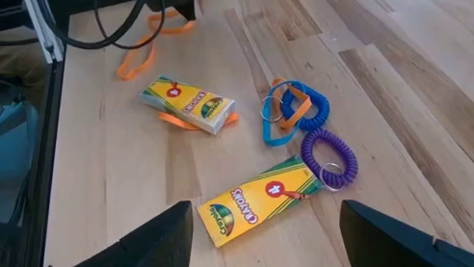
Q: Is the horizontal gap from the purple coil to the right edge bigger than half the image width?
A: No
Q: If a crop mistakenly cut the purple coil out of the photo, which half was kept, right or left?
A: Left
